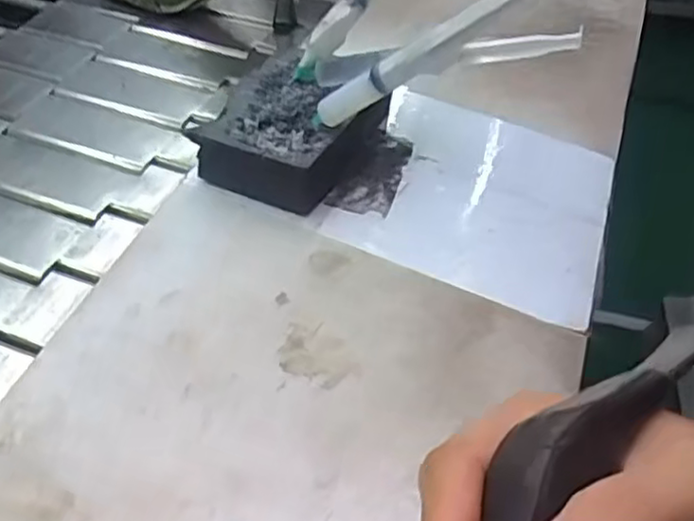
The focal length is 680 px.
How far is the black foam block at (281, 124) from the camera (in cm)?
43.3
